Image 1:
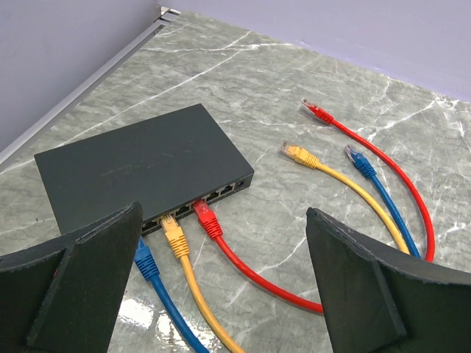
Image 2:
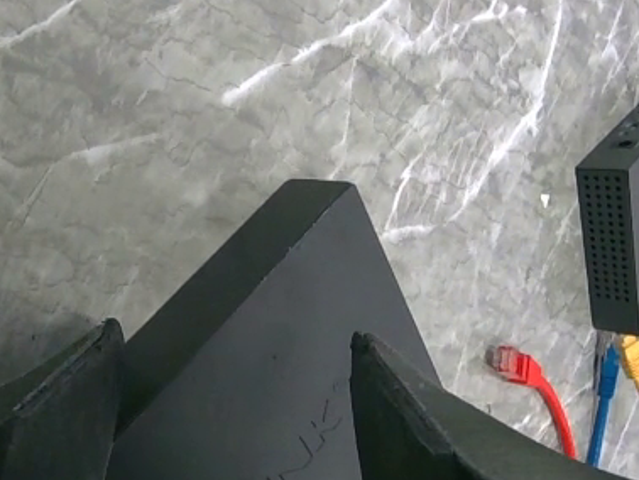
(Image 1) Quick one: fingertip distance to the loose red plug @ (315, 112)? 0.238m
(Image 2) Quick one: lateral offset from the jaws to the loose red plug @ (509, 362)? right: 0.113m
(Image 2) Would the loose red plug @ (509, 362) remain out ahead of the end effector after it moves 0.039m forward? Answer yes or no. yes
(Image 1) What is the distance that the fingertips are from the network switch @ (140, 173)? 0.119m
